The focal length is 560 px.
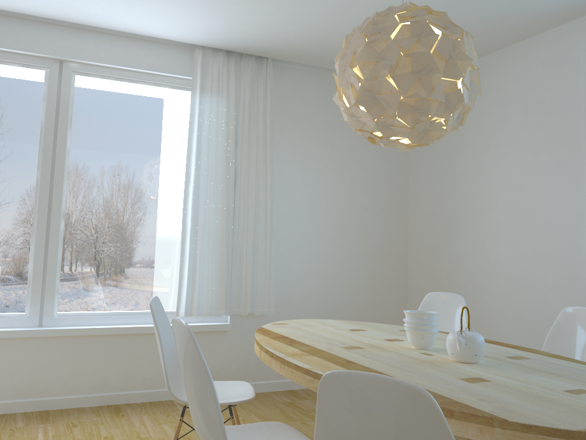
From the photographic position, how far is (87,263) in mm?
4126

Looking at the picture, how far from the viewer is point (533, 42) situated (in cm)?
398

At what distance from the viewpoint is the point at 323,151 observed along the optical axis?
4883mm

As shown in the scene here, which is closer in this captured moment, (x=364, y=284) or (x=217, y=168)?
(x=217, y=168)

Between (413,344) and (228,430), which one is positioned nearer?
(228,430)

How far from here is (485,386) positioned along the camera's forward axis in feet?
6.06

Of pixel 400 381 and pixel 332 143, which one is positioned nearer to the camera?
pixel 400 381

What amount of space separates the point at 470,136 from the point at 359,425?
3748 mm

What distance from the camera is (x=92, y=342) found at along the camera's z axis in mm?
4042

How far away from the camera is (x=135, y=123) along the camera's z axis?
4.30 metres

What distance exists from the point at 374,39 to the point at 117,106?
2614mm

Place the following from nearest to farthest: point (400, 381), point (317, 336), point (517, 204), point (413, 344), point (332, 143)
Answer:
point (400, 381), point (413, 344), point (317, 336), point (517, 204), point (332, 143)

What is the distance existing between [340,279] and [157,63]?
234cm

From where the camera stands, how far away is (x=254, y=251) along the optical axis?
4486 millimetres

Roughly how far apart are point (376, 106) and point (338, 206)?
2.69 meters

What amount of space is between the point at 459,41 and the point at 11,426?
3390 mm

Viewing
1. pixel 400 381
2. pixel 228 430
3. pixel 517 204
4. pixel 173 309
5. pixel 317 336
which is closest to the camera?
pixel 400 381

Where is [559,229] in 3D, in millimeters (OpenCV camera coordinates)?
(1760, 61, 3755)

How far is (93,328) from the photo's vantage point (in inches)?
157

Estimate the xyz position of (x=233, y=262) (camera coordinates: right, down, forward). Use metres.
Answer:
(-0.47, 0.32, 4.41)

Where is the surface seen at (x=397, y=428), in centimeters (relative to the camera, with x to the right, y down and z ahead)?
(21, 41, 115)

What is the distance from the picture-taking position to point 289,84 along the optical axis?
476cm

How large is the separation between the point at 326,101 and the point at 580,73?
80.1 inches
